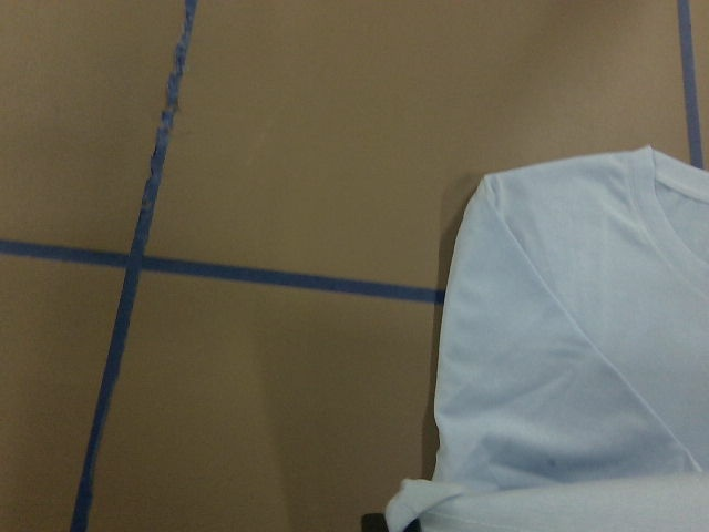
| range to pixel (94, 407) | 33.1 cm |
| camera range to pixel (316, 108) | 39.0 cm |
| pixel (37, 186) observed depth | 36.6 cm |
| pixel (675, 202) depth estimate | 37.9 cm |
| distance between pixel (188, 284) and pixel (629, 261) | 30.9 cm |
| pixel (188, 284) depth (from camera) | 35.3 cm |
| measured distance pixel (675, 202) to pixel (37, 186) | 46.3 cm |
